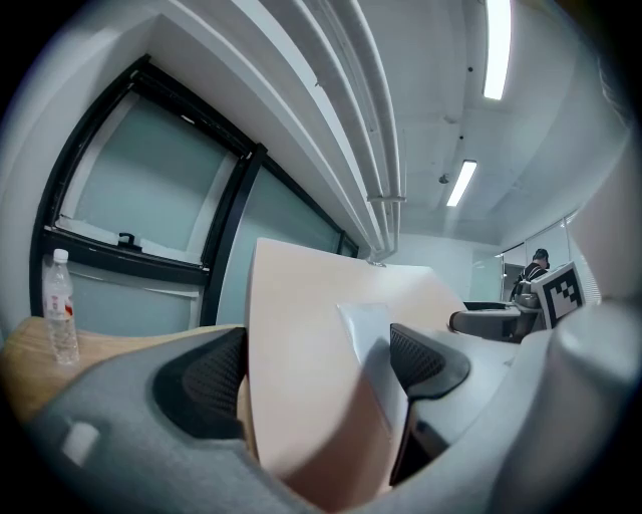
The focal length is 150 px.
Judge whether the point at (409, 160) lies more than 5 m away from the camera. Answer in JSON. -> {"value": false}
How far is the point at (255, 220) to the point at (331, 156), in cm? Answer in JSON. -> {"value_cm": 81.9}
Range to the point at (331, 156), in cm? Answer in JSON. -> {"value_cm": 114.3}
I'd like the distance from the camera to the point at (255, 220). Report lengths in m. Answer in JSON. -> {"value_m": 1.046}
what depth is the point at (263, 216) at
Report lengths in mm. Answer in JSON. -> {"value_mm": 1105}
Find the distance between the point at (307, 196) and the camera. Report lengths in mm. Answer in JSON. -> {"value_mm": 1462}
